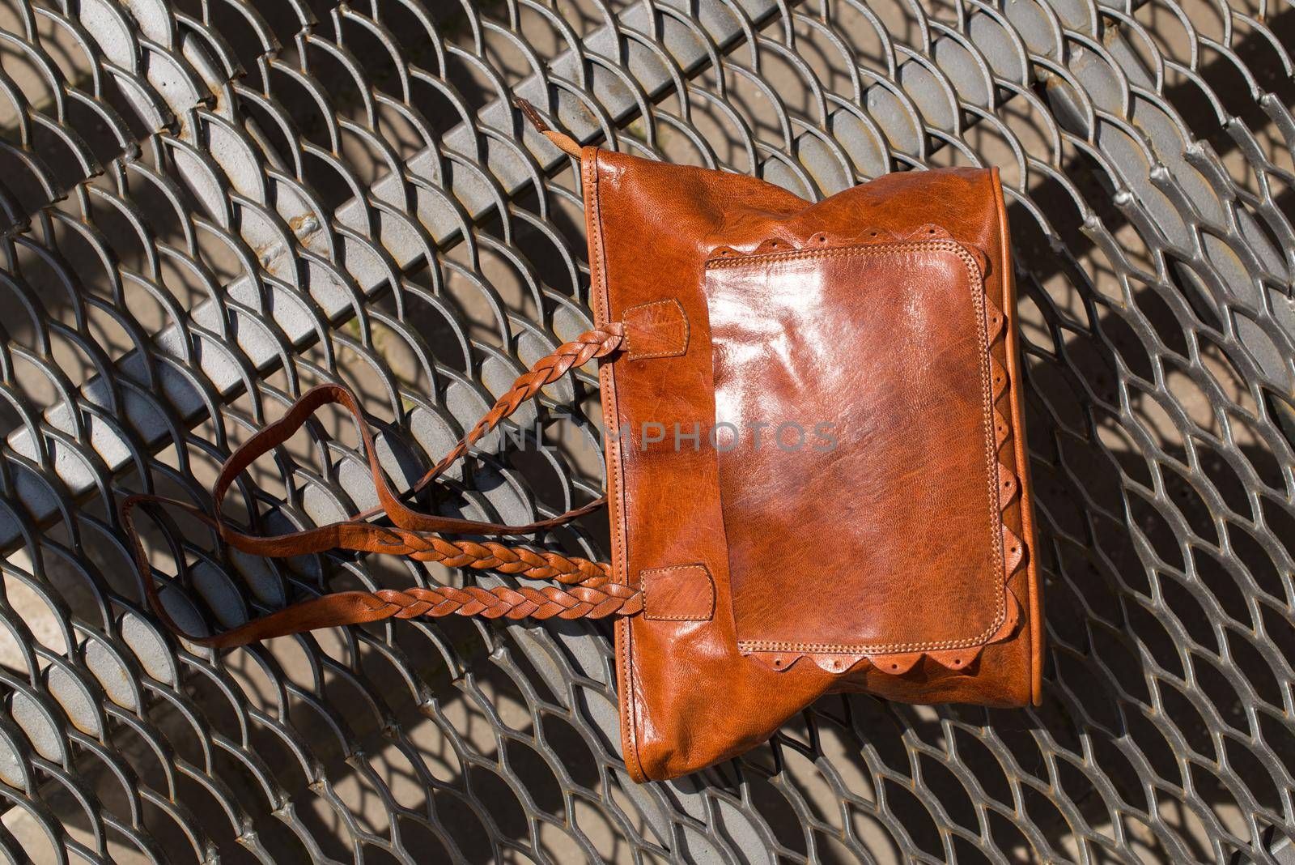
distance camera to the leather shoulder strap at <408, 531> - 71.4 cm
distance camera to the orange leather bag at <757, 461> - 65.8 cm
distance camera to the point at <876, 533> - 65.0 cm
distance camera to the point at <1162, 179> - 75.6 cm
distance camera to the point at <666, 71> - 75.3 cm
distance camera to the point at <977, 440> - 64.7 cm
